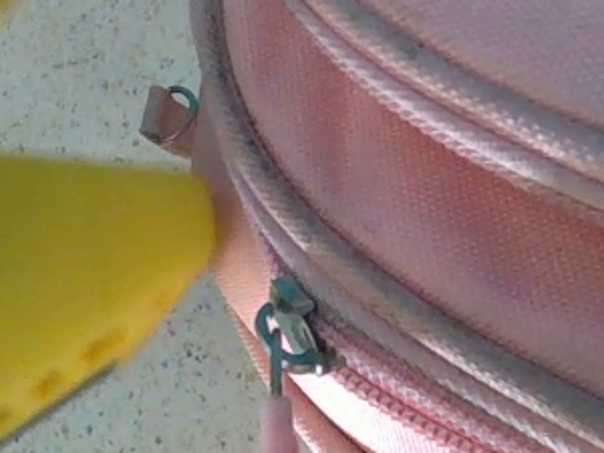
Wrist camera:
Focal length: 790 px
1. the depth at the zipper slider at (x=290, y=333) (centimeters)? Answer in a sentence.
Along the camera's viewing axis, the zipper slider at (x=290, y=333) is 10.2 cm out.
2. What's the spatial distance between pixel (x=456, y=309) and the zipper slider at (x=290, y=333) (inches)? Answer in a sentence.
From pixel (x=456, y=309) to the zipper slider at (x=290, y=333) it is 0.9 in.
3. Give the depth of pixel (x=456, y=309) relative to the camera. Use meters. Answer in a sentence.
Seen from the camera, pixel (x=456, y=309) lies at a depth of 0.092 m.
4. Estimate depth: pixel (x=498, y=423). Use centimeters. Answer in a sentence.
The distance from the camera to pixel (x=498, y=423) is 9.0 cm.
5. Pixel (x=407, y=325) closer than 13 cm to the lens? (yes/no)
Yes
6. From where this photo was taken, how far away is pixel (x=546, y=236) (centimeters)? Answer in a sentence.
Pixel (x=546, y=236) is at a depth of 8.4 cm.
